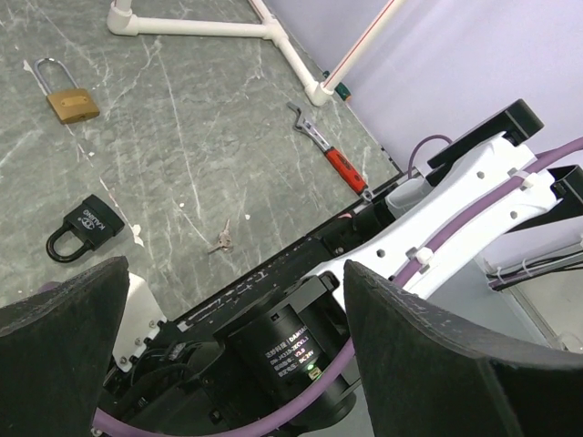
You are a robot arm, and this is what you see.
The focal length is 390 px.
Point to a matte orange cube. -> Matte orange cube not found
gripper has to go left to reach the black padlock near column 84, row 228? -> Yes
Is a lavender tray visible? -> No
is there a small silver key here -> Yes
